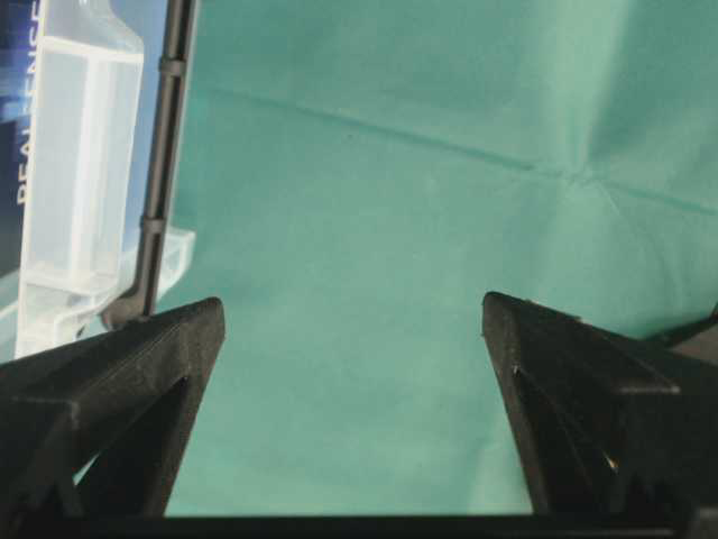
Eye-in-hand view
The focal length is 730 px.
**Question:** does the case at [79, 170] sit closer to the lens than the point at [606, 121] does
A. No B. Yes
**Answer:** B

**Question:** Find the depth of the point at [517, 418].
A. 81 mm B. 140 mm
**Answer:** B

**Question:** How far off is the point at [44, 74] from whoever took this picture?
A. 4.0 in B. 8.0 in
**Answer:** B

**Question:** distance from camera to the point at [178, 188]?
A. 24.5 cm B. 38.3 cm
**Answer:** B

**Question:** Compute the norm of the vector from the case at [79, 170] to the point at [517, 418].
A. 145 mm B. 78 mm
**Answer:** A

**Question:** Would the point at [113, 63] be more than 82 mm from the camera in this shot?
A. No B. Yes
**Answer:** B

